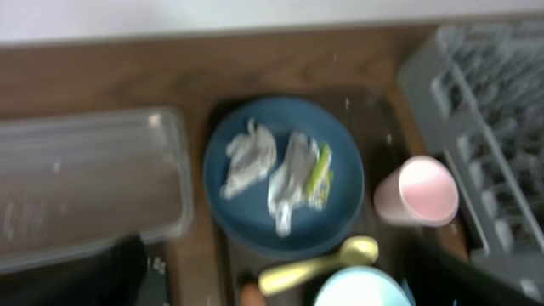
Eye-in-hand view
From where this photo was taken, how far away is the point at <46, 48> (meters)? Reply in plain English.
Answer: The point at <46, 48> has a depth from the camera of 0.41 m.
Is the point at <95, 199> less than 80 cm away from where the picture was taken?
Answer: Yes
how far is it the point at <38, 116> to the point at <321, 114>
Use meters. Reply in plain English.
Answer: The vector from the point at <38, 116> to the point at <321, 114> has a length of 0.38 m.
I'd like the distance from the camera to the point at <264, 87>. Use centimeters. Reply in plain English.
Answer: From the lens, the point at <264, 87> is about 44 cm away.
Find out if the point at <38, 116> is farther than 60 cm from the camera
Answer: No
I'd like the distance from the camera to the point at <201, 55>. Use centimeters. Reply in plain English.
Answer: The point at <201, 55> lies at roughly 44 cm from the camera.
